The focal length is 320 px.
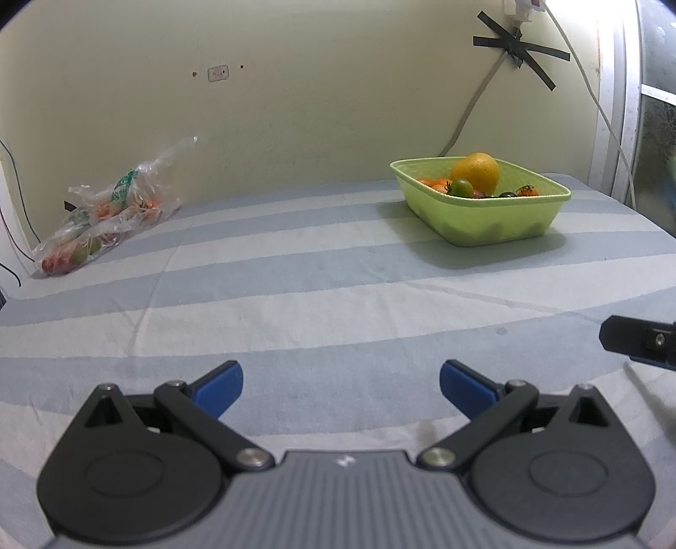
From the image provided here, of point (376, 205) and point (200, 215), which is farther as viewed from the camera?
point (200, 215)

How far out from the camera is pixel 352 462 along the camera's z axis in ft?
0.199

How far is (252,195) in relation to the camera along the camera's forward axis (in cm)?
49.5

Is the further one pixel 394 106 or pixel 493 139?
pixel 493 139

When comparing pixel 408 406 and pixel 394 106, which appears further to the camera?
pixel 394 106

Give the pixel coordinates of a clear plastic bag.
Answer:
[106,211]

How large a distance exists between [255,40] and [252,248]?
334 millimetres

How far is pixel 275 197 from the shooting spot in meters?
0.466

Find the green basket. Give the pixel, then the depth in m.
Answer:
(499, 220), 0.259 m

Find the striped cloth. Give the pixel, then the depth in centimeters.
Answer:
(296,304), 23.8 centimeters

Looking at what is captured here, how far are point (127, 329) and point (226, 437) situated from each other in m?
0.228

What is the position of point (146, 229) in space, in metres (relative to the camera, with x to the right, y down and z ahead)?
(-0.314, -0.096, 0.418)

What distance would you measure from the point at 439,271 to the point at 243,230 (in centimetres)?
23.4

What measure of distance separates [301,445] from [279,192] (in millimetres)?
425

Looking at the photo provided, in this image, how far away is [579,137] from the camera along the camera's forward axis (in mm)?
472

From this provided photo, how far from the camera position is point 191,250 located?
333 mm

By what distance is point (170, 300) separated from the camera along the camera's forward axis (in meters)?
0.256

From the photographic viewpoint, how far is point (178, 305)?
9.81 inches

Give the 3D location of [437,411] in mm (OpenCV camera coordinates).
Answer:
(49, 65, 155)

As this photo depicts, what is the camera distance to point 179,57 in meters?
0.337
